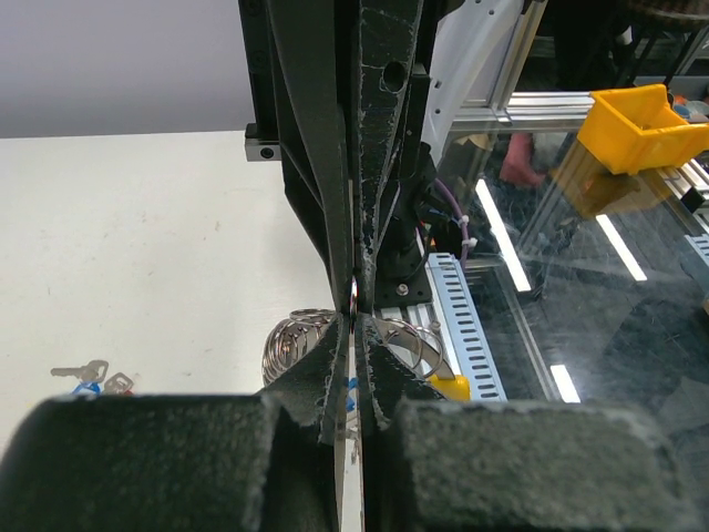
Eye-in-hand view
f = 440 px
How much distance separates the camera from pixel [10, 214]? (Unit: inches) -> ~21.3 in.
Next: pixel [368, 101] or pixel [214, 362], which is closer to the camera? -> Pixel [368, 101].
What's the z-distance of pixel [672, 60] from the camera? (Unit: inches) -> ~73.5 in.
